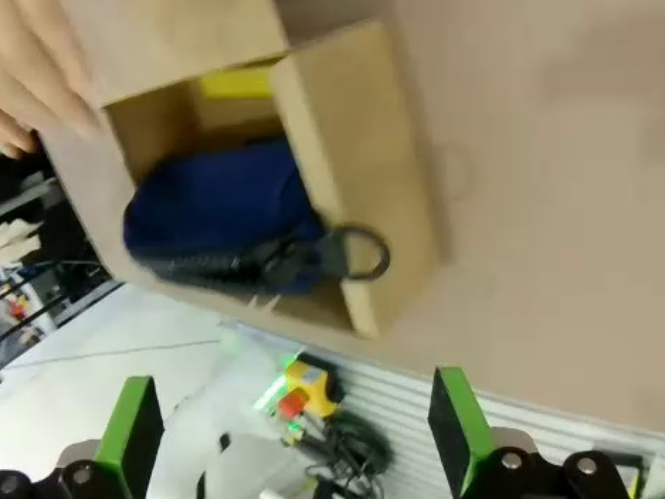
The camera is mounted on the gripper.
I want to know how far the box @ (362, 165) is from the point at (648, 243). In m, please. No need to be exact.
Approx. 0.17 m.
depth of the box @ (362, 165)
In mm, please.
Approx. 290 mm.
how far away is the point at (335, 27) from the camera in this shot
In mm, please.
Approx. 313 mm.
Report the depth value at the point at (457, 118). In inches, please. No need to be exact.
Approx. 12 in.
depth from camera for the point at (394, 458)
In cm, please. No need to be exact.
Approx. 85 cm.
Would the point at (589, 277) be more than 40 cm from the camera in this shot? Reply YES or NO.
NO.
